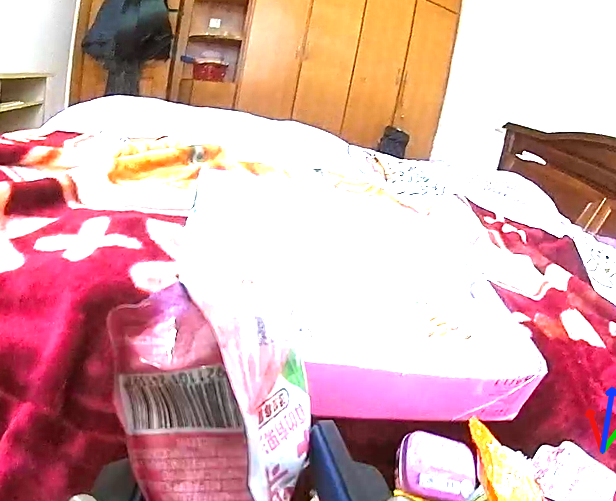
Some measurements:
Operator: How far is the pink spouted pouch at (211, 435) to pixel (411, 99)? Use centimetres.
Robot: roughly 328 cm
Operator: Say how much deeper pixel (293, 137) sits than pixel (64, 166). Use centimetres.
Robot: roughly 61 cm
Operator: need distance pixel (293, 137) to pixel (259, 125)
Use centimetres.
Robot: roughly 10 cm
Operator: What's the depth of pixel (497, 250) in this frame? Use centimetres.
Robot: roughly 72 cm
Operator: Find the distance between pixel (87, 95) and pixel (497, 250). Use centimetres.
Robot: roughly 340 cm
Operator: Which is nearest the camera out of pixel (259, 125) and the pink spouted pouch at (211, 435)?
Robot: the pink spouted pouch at (211, 435)
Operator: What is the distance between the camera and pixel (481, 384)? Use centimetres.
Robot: roughly 24 cm
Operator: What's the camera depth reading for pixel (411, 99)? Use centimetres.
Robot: roughly 296 cm
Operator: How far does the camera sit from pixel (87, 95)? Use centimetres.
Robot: roughly 289 cm
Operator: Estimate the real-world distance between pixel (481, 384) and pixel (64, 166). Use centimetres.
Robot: roughly 50 cm
